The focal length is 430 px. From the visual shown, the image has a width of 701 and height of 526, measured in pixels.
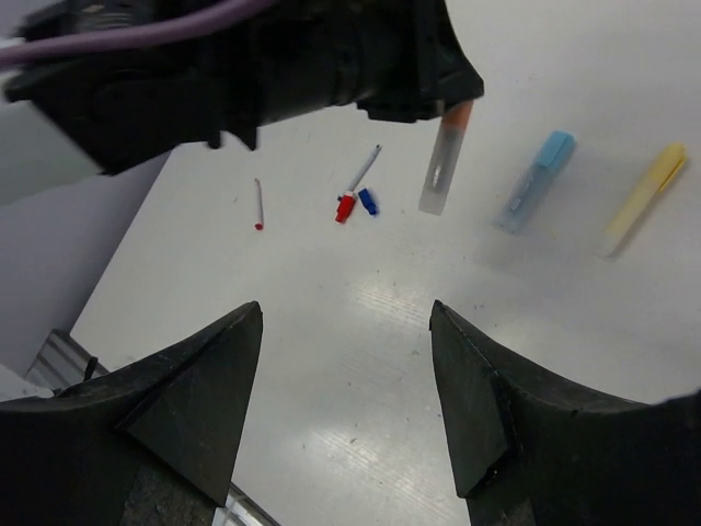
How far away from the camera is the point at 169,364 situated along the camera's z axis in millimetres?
90

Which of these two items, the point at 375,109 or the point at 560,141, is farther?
the point at 560,141

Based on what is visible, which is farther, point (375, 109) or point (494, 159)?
point (494, 159)

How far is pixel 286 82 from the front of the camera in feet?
0.732

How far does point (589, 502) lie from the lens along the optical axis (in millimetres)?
51

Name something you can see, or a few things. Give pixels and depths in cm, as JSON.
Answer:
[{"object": "red-tipped stick", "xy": [260, 204], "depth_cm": 61.8}, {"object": "thin white pen", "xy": [364, 169], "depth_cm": 55.0}]

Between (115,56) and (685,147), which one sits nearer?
(115,56)

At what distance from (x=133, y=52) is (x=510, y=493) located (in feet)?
0.696

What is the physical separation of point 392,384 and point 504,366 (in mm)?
361

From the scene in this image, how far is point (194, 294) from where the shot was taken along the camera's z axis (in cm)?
61.6

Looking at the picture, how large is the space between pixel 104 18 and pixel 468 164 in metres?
0.375

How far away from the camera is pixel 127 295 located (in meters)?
0.687

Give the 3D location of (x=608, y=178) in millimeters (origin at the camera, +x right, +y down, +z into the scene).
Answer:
(239, -79, 409)

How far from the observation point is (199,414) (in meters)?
0.094

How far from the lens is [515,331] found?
0.399 m

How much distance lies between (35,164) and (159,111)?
0.215ft

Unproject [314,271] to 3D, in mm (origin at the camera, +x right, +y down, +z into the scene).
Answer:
(-54, 13, 530)

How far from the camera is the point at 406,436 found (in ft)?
1.346
